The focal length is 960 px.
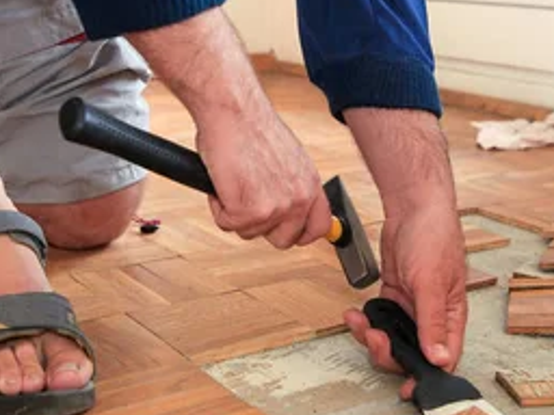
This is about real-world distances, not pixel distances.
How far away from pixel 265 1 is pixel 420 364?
86.6 inches

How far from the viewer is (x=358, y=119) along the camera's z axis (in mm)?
861

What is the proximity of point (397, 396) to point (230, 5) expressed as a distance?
2135mm

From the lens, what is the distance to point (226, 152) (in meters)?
0.64

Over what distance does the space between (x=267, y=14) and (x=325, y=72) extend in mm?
1987

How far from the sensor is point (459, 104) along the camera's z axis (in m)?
2.15

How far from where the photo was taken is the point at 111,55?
44.8 inches

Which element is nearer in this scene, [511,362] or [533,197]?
[511,362]

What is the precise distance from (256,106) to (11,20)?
563 millimetres

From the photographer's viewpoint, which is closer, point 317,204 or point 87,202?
point 317,204

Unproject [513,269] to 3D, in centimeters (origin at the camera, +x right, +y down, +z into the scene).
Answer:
(26, 7, 107)

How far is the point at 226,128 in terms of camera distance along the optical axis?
64cm

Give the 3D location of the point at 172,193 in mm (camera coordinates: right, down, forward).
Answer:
(-152, -21, 1382)

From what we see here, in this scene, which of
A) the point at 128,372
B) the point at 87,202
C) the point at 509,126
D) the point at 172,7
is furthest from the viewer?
the point at 509,126

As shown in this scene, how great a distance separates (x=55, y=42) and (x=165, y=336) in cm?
44

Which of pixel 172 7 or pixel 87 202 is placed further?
pixel 87 202

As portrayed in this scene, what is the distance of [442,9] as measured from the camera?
2173mm

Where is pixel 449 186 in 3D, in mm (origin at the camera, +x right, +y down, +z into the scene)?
(148, -18, 823)

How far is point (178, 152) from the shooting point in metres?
0.67

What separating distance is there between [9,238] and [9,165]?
396 mm

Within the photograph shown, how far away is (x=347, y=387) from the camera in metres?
0.76

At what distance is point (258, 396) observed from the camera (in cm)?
74

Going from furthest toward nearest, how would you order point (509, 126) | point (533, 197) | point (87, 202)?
point (509, 126) > point (533, 197) > point (87, 202)
